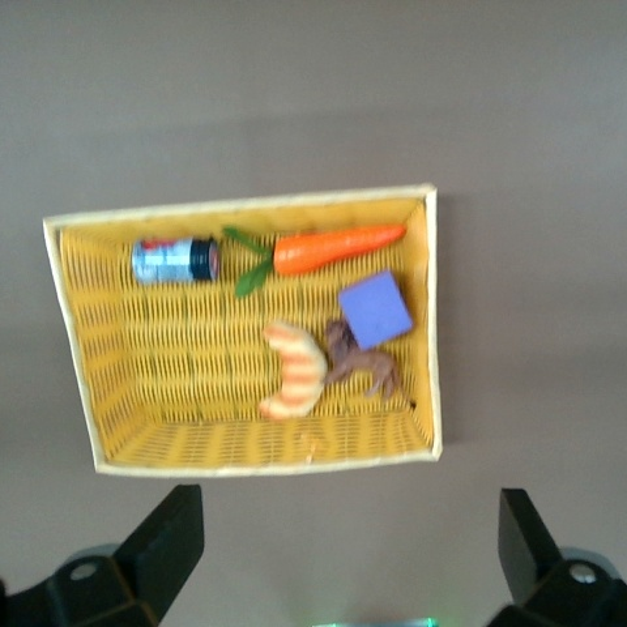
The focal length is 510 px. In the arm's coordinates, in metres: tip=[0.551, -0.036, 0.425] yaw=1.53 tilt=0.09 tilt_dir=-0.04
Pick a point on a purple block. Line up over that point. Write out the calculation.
Purple block: pixel (374, 306)
Spot straight below the gripper: (375, 302)
Offset right in the picture ≈ -0.002 m
Offset up in the picture ≈ -0.004 m
Picture right, in the arm's axes = (cos(yaw), sin(yaw)) = (cos(1.53), sin(1.53)) = (0.041, 0.999)
Picture up, in the arm's axes = (-sin(yaw), cos(yaw)) = (-0.999, 0.041)
Move = offset right × picture right + offset up × picture up = -0.002 × (0.041, 0.999) + (-0.004) × (-0.999, 0.041) = (0.004, -0.002) m
New position = tip + move = (0.551, -0.036) + (0.004, -0.002) = (0.555, -0.038) m
Distance to move = √(0.004² + (-0.002)²) = 0.004 m
Lined up already (within 0.02 m)? 0.004 < 0.02, so yes
